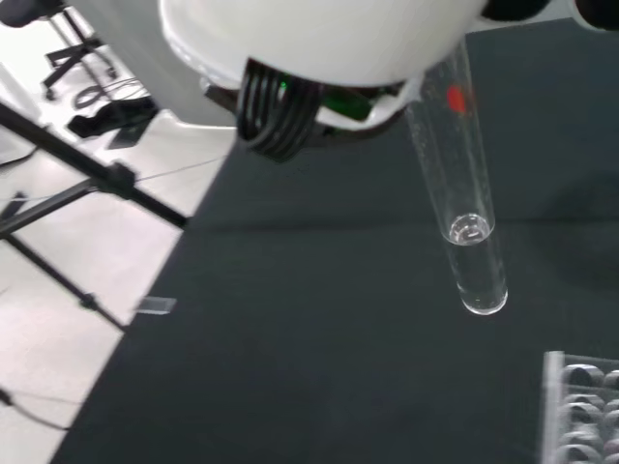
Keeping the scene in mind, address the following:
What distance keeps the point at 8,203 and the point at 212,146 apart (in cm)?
92.5

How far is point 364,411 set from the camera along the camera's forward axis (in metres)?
0.451

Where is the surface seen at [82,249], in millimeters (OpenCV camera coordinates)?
(-812, 60, 2105)

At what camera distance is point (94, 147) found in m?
2.571

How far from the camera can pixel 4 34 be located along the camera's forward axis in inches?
130.95

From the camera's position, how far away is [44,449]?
154.2 centimetres

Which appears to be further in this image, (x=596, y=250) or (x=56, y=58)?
(x=56, y=58)

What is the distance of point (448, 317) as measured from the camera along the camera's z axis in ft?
1.584

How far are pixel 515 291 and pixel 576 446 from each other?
0.137 metres

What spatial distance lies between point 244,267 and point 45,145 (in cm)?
24.0

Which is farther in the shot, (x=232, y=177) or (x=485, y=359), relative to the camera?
(x=232, y=177)

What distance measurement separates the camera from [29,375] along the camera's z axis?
1.751 meters

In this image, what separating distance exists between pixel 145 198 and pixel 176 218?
0.148 ft

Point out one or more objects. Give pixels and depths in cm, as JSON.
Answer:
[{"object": "test tube", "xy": [464, 221], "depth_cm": 29.3}]

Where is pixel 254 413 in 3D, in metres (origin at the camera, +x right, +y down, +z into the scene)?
(-0.047, 0.147, 0.482)

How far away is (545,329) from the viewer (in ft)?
1.470

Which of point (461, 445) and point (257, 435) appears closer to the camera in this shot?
point (461, 445)

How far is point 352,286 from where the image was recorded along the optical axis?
53.9cm
